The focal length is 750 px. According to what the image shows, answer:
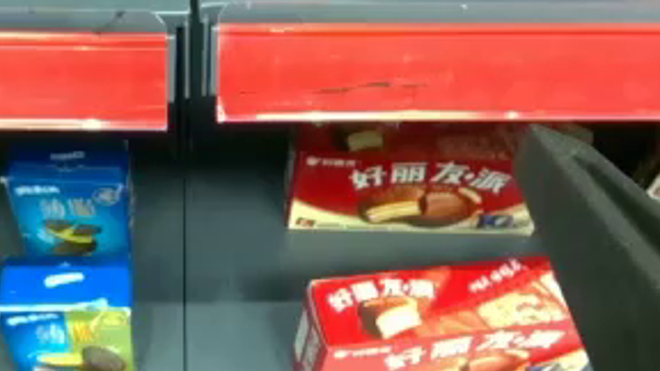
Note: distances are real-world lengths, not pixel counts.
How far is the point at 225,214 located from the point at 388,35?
440 millimetres

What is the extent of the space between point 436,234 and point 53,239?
13.81 inches

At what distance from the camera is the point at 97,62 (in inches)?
11.02

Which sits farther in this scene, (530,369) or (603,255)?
(530,369)

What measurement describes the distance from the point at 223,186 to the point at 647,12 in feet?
1.559

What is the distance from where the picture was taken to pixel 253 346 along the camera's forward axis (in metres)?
0.642

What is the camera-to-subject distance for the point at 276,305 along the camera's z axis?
66.8 centimetres

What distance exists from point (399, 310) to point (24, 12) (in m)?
0.372

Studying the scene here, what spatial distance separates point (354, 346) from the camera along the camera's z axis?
54.6 cm

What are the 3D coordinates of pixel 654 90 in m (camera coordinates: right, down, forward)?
(0.128, -0.039, 0.335)

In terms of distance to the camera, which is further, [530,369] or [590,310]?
[530,369]

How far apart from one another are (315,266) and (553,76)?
403mm

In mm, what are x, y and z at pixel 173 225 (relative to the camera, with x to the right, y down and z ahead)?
(-148, 39, 699)

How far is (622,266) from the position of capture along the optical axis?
105 millimetres

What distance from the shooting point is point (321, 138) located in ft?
2.127

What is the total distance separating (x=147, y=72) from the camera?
28.6 centimetres

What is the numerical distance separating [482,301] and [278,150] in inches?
10.68

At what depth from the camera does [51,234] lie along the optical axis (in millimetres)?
602

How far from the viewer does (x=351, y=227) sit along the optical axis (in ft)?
2.378

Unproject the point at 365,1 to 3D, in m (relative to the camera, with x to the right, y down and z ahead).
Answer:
(0.013, -0.072, 0.301)

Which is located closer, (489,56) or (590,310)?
(590,310)

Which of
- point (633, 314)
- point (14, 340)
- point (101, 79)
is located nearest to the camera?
point (633, 314)

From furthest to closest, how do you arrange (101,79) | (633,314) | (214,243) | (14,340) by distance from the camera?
1. (214,243)
2. (14,340)
3. (101,79)
4. (633,314)
